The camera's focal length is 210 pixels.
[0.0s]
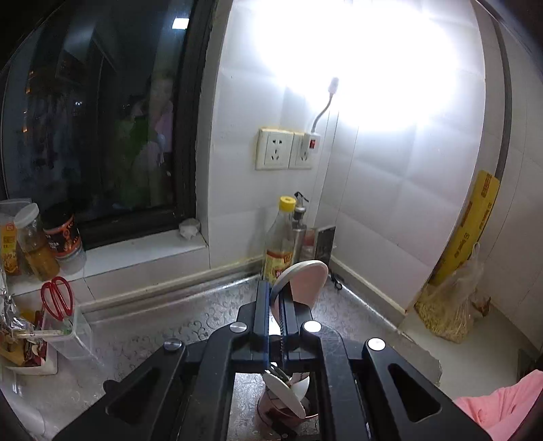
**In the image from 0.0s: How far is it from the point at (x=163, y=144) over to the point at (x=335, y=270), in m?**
0.575 m

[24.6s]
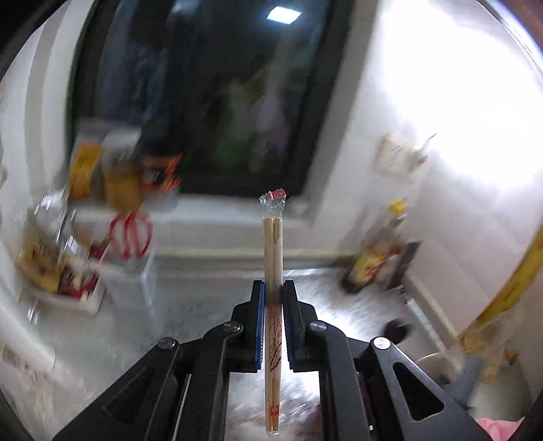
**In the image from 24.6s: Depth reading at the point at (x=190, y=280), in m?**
0.405 m

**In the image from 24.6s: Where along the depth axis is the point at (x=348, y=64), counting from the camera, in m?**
0.298 m

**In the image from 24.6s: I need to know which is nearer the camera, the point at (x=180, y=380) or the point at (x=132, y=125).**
the point at (x=180, y=380)

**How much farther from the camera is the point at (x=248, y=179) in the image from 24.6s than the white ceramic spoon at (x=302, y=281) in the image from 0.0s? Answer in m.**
0.343 m

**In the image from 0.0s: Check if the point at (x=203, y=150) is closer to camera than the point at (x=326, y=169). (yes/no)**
yes

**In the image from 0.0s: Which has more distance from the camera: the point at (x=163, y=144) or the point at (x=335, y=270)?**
the point at (x=335, y=270)

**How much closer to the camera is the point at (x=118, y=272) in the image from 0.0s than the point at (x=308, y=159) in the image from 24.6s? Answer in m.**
0.118 m

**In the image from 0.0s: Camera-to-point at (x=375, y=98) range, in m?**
0.374 m

